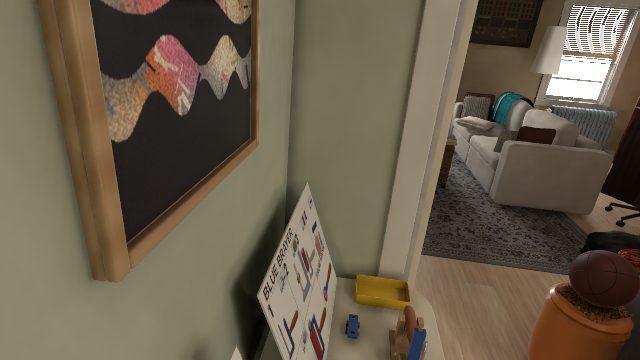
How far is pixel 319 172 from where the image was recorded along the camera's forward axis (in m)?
0.918

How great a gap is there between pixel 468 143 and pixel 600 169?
1546mm

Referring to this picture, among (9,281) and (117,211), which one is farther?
(117,211)

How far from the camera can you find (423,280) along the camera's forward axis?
236.8cm

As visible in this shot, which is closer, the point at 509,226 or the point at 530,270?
the point at 530,270

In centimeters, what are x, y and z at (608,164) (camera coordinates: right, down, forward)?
(265.5, -14.3, 325.8)

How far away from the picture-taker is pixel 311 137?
2.905 feet

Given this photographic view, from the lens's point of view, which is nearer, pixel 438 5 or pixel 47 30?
pixel 47 30

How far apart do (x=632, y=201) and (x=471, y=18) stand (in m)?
3.479

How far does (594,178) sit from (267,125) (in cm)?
376.4

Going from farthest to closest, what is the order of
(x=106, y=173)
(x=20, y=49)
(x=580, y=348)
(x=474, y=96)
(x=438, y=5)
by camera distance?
(x=474, y=96) > (x=580, y=348) > (x=438, y=5) > (x=106, y=173) > (x=20, y=49)

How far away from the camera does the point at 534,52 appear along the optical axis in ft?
17.304

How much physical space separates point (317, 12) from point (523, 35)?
18.413ft

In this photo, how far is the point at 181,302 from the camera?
395 millimetres

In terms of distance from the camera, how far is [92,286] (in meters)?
0.249

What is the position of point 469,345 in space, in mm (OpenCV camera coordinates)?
(797, 882, 1887)

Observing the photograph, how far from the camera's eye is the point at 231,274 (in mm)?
564

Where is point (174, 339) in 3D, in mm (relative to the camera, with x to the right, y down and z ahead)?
(-160, 175, 389)

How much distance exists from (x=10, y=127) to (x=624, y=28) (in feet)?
23.000

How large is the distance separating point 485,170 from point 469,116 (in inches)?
49.96

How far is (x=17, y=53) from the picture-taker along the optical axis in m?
0.175

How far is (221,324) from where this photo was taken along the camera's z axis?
545 mm

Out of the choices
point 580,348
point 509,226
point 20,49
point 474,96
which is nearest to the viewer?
point 20,49
